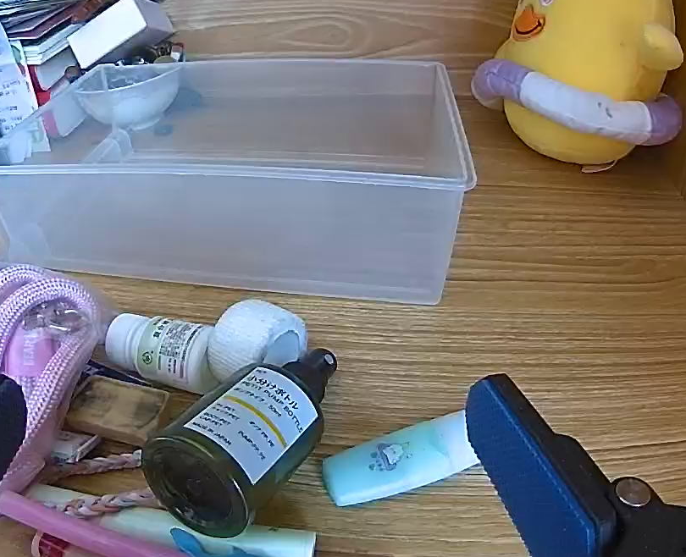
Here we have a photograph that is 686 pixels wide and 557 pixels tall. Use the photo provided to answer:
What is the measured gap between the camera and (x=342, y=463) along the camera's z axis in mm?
184

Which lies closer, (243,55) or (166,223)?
(166,223)

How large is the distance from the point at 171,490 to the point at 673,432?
210mm

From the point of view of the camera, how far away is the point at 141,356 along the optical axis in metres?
0.20

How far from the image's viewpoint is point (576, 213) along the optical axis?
32.4cm

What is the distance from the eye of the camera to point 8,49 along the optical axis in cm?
33.1

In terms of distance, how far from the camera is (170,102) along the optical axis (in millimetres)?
360

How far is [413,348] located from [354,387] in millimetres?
35

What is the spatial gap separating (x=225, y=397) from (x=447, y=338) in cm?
12.2

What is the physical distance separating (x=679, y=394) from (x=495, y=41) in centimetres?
34.6

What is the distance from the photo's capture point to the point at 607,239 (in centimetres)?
30.2

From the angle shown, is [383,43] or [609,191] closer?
[609,191]

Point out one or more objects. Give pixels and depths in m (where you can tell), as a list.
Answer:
- yellow chick plush (583, 53): 0.287 m
- clear plastic bin (229, 223)
- white roll (254, 333): 0.198 m

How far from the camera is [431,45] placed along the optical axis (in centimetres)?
43.8

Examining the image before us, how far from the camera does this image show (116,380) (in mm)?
209

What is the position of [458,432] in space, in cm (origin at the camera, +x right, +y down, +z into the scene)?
(4.6, 5.8, 19.2)

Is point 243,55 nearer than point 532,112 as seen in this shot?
No

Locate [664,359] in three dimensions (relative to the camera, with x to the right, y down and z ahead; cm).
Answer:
(16.6, 4.4, 22.9)
